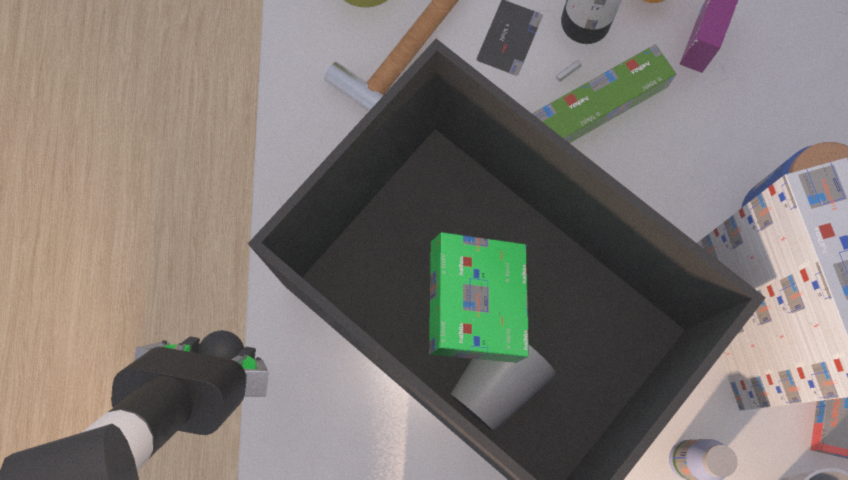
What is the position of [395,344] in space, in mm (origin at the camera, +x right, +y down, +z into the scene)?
(-31, 115, 1017)

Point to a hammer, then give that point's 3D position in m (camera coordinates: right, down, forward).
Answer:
(392, 61), at (-0.037, -0.207, 1.068)

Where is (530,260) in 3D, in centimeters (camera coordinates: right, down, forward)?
(12.0, 2.3, 103.8)

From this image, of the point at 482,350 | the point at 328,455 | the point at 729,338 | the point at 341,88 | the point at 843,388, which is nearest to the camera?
the point at 843,388

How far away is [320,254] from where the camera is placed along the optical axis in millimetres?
1031

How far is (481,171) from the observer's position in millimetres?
1061

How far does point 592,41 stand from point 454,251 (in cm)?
34.9

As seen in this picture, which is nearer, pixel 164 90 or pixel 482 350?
pixel 482 350

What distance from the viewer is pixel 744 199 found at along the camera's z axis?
1046 millimetres

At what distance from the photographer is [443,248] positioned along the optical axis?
0.911 metres

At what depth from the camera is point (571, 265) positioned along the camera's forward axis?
40.80 inches

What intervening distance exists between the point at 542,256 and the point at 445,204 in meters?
0.125

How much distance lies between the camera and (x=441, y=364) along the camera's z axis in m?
1.012

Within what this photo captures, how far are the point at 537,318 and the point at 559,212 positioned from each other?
0.400 feet

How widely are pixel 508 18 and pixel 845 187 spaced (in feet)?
1.601

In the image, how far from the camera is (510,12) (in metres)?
1.108

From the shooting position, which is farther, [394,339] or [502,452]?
[394,339]

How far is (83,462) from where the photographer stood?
546mm
